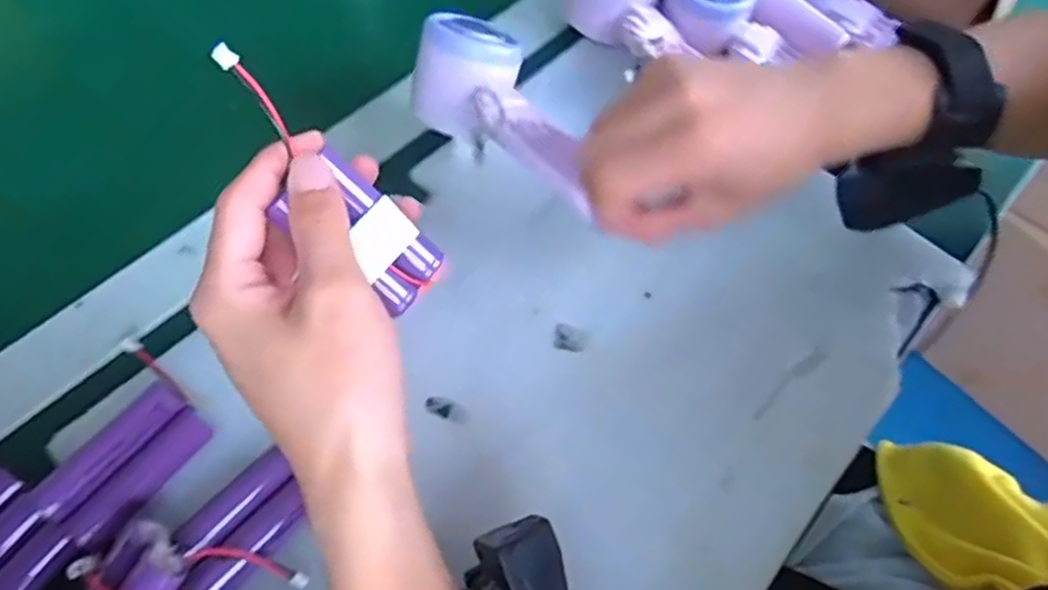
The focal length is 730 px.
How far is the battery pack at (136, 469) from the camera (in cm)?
31.7
